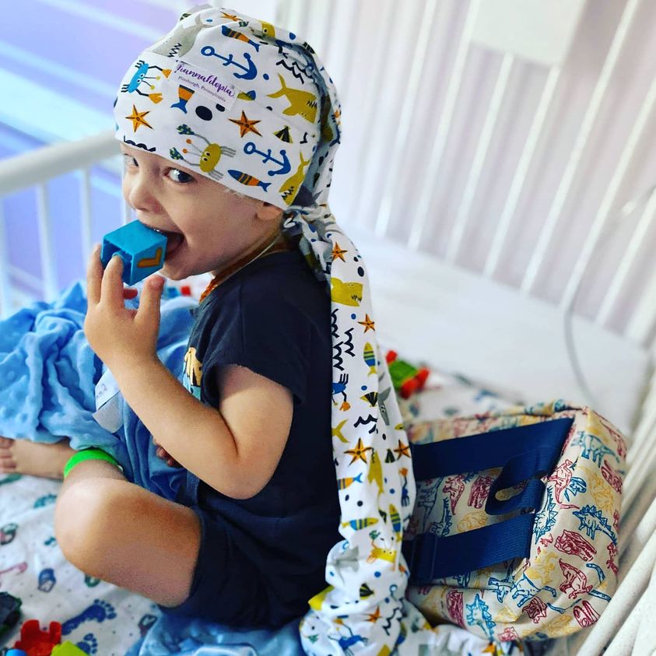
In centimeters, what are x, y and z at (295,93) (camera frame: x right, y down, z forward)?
(-3, -25, 76)

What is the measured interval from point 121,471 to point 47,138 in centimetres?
127

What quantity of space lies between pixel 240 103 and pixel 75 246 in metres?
1.46

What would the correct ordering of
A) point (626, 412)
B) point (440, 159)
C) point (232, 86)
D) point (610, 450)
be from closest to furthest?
point (232, 86) < point (610, 450) < point (626, 412) < point (440, 159)

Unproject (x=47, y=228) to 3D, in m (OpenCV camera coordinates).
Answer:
(-0.43, -0.15, 1.08)

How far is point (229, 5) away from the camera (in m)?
1.43

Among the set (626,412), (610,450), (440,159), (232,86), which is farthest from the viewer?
(440,159)

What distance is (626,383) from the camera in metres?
1.27

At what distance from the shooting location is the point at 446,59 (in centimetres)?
138

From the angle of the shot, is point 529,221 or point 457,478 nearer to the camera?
point 457,478

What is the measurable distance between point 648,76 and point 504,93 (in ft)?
0.81

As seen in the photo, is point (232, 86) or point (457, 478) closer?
point (232, 86)

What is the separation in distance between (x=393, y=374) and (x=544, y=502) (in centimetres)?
44

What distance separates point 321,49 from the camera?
1450mm

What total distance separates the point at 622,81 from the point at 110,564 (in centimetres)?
113

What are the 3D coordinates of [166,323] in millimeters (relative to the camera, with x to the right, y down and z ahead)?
(-225, -6, 993)

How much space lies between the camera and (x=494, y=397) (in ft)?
4.04

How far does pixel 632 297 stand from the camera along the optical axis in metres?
1.40

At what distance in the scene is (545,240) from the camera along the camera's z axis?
55.3 inches

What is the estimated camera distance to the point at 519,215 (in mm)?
1443

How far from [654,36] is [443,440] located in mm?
786

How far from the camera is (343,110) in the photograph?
1.51 meters

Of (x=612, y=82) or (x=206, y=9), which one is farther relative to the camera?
(x=612, y=82)
